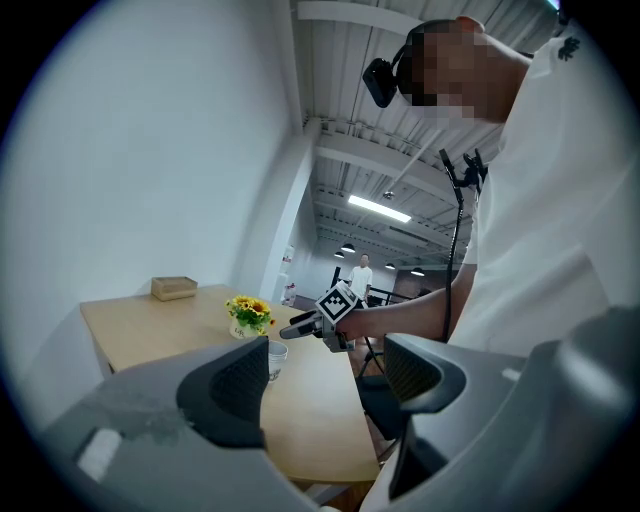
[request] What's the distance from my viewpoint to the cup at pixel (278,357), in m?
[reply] 0.346 metres
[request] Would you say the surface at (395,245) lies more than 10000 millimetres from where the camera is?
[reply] No
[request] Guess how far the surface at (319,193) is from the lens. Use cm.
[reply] 376.8 centimetres
